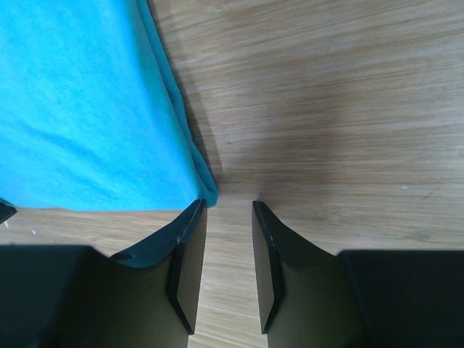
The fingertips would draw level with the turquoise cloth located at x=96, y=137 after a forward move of 0.04 m.
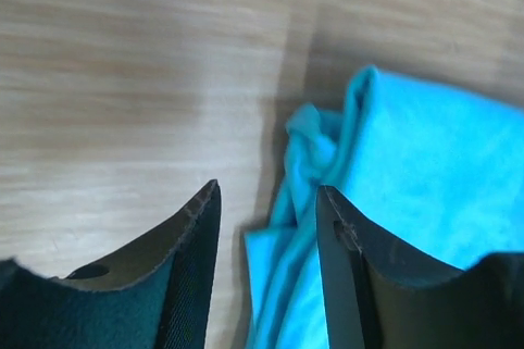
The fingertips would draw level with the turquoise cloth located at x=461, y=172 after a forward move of 0.06 m.
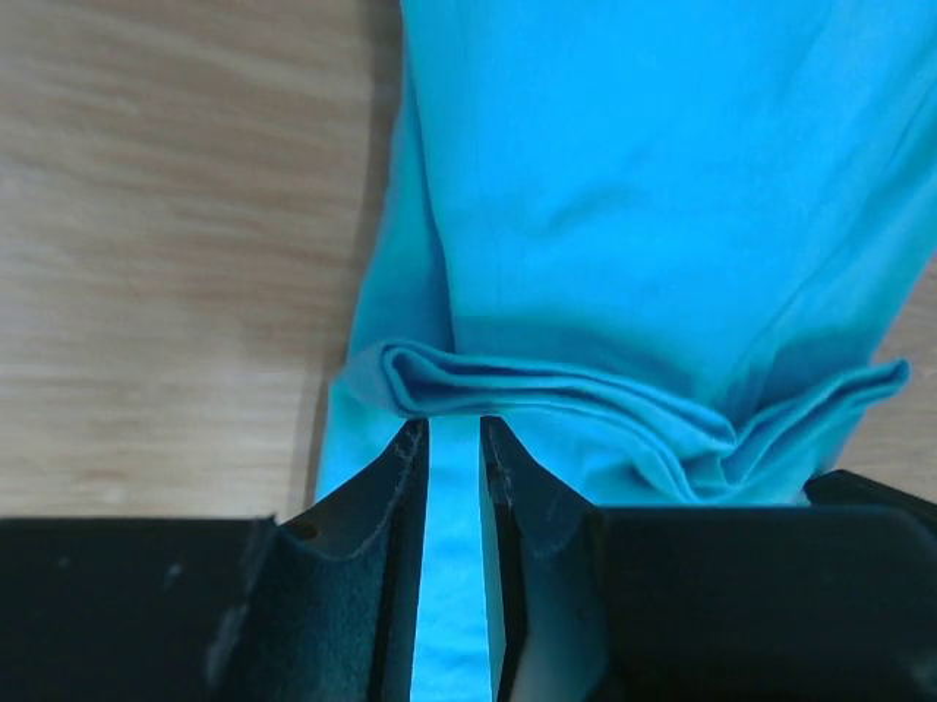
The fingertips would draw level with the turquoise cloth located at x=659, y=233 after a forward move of 0.05 m.
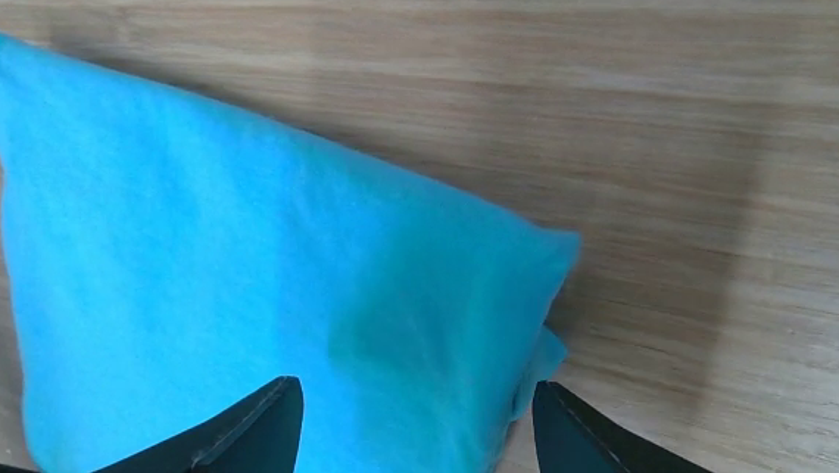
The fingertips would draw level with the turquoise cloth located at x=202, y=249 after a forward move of 0.06 m.
